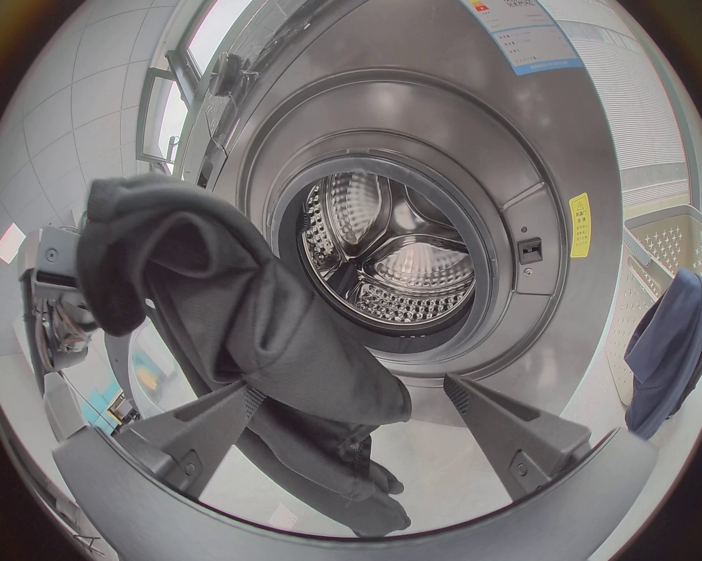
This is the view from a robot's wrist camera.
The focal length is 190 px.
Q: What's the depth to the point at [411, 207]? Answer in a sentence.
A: The point at [411, 207] lies at roughly 0.427 metres from the camera.
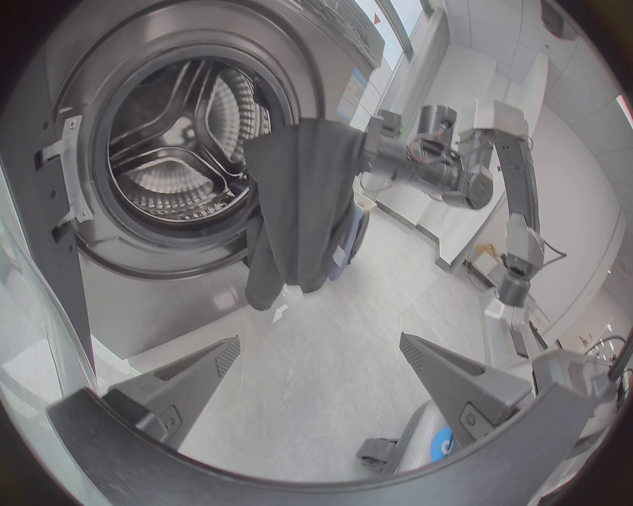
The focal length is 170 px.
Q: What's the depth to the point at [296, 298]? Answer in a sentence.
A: The point at [296, 298] lies at roughly 0.673 metres from the camera.
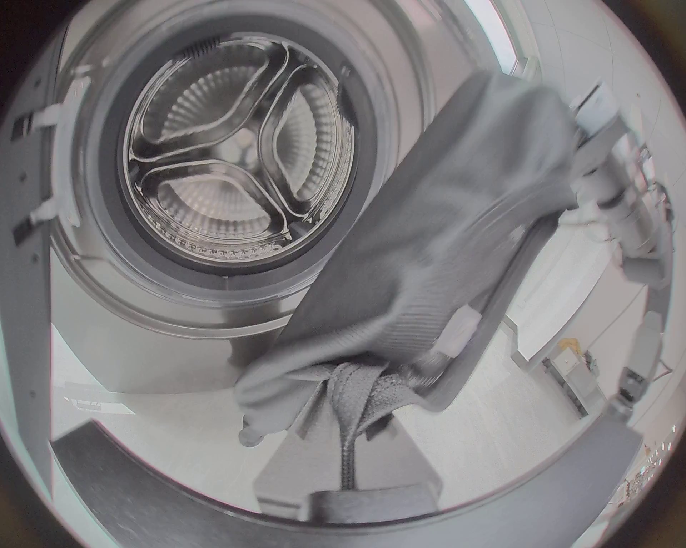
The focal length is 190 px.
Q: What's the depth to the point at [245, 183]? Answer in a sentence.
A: The point at [245, 183] lies at roughly 0.381 metres from the camera.
